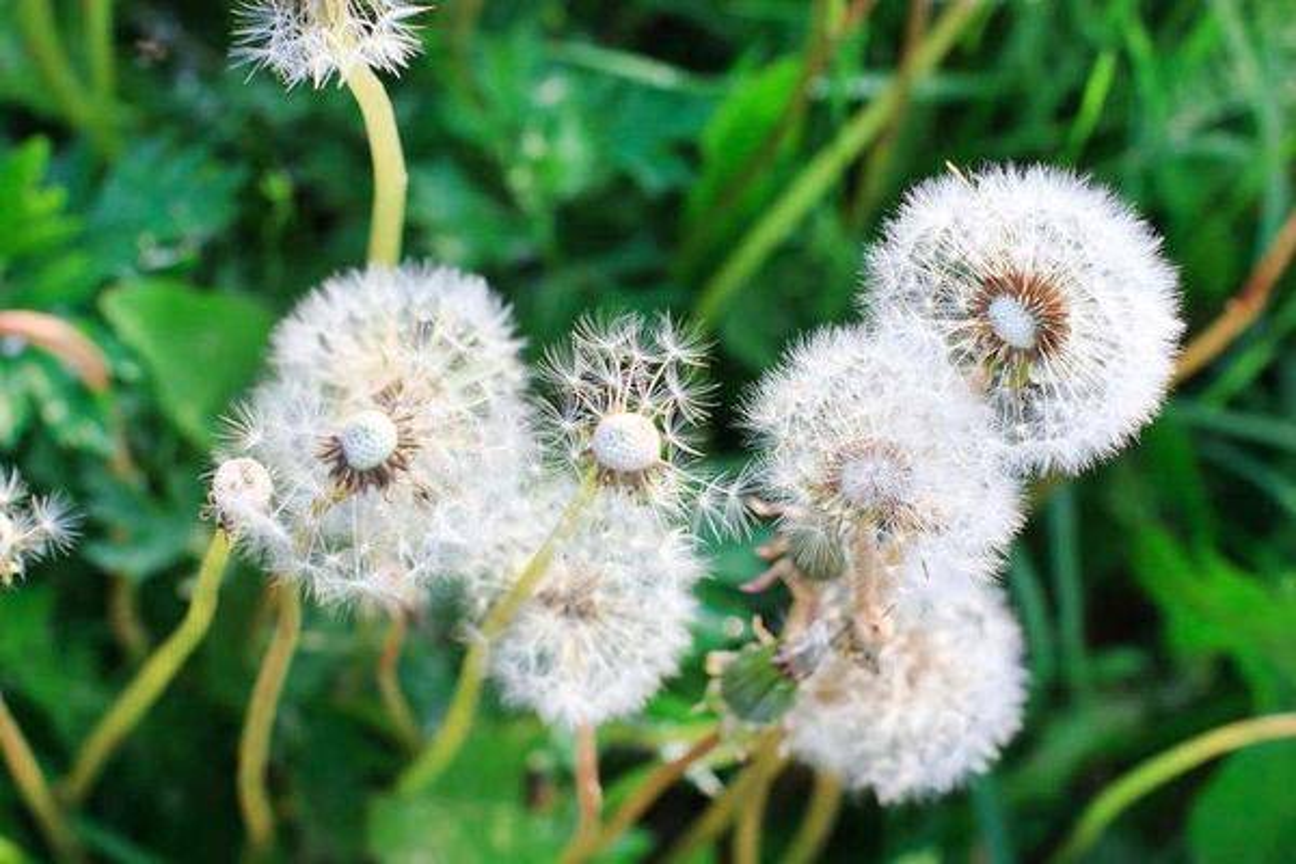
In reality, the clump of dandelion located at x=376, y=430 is 4.6 cm wide.
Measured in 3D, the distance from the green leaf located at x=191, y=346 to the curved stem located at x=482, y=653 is 11.1 cm.
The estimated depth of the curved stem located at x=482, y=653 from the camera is 37.3 cm.
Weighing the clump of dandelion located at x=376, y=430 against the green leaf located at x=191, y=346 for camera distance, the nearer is the clump of dandelion.
